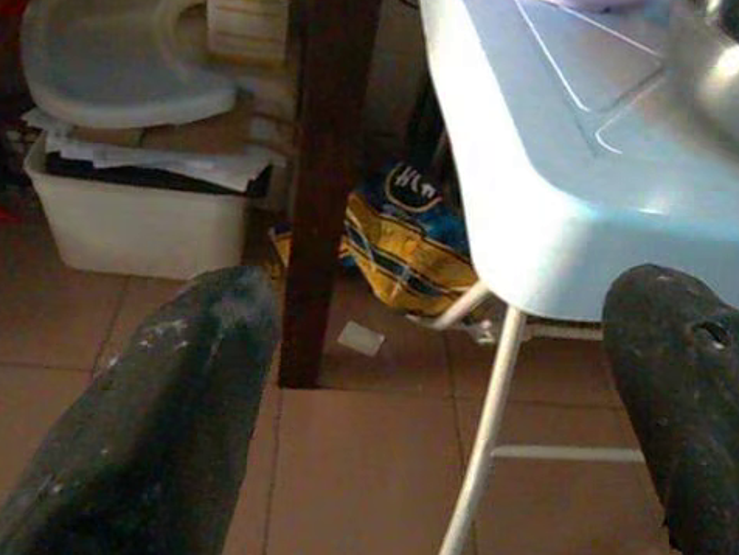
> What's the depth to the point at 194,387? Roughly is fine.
I'd estimate 7 cm.
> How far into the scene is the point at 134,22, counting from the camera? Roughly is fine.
The camera is 104 cm from the point at 134,22.
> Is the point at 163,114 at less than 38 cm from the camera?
no
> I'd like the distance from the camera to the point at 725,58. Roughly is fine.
21 cm from the camera.
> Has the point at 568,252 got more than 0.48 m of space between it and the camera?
no
